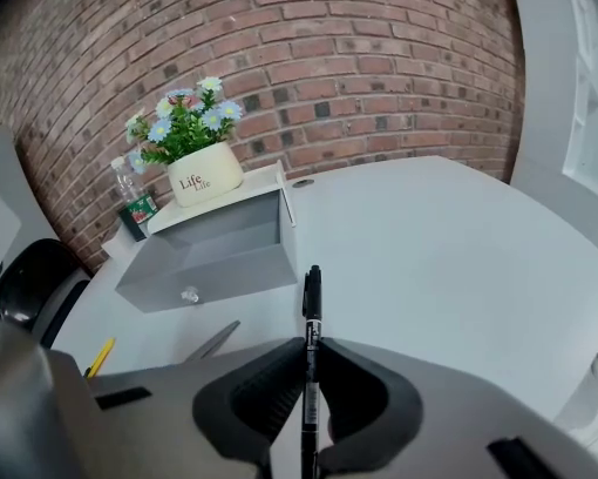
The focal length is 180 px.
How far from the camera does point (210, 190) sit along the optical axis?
10.55 inches

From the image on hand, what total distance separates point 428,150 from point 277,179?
599mm

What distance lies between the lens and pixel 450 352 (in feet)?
0.293

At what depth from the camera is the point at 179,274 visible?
162 mm

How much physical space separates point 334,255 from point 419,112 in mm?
594

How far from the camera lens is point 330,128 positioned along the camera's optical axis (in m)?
0.462

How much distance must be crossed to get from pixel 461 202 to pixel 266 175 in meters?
0.345

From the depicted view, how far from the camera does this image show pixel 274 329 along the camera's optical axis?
149 mm

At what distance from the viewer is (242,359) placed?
70mm

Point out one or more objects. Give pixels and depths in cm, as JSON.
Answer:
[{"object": "black pen", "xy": [310, 299], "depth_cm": 12.8}, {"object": "grey box", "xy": [211, 280], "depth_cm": 17.1}]

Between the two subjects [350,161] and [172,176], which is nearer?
[172,176]

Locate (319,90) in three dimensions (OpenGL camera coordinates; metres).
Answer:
(0.047, 0.402, -0.403)

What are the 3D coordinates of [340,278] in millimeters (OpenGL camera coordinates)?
(43, -41, -178)

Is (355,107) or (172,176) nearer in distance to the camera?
(172,176)

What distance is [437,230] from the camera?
0.197 m

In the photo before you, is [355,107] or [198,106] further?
[355,107]

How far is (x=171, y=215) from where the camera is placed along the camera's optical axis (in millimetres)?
276

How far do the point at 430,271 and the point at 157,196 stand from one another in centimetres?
71.8
